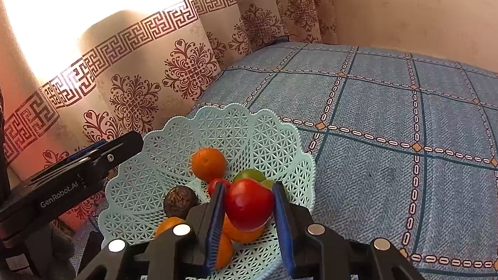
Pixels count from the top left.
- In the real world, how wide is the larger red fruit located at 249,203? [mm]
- about 26 millimetres
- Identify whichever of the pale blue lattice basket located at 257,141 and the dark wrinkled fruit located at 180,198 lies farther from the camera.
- the pale blue lattice basket
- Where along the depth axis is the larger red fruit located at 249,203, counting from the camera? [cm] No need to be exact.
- about 11 centimetres
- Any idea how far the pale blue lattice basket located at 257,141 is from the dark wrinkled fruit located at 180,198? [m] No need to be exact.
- about 0.10 metres
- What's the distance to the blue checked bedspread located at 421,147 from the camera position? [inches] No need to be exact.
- about 8 inches
